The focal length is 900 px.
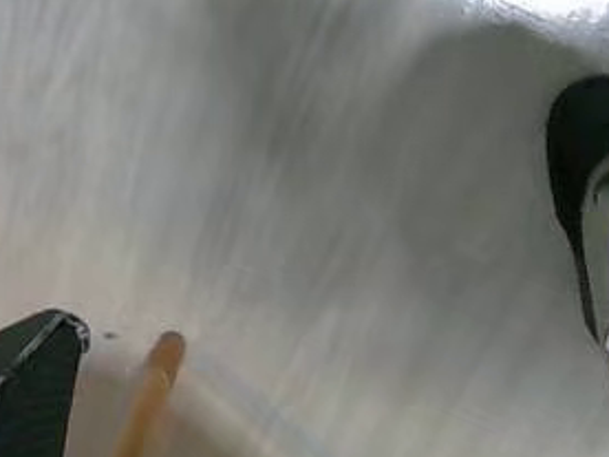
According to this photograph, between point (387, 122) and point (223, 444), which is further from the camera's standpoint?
point (223, 444)

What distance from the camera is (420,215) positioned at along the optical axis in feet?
2.084

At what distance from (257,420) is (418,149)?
252 millimetres

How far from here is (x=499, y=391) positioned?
2.196 ft

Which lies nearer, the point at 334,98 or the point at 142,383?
the point at 334,98

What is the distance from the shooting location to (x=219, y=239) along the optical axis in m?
0.661

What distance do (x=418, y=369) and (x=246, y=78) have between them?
250mm

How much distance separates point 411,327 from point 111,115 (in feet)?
0.874

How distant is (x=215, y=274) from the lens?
26.36 inches

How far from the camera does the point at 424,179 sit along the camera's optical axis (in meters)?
0.626

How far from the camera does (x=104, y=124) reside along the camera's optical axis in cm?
64.3

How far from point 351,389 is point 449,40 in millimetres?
270

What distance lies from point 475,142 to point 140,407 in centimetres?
29.6

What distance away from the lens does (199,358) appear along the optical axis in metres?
0.695

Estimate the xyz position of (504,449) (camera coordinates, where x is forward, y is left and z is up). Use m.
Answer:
(0.684, -0.151, -0.167)

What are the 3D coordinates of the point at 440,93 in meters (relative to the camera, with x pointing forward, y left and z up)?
(0.607, -0.091, 0.091)

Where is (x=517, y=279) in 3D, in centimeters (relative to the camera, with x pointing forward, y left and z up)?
(64.0, -15.1, -3.6)

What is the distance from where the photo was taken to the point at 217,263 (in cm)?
66.6

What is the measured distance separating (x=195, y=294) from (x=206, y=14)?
207mm

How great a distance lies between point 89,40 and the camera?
2.051ft
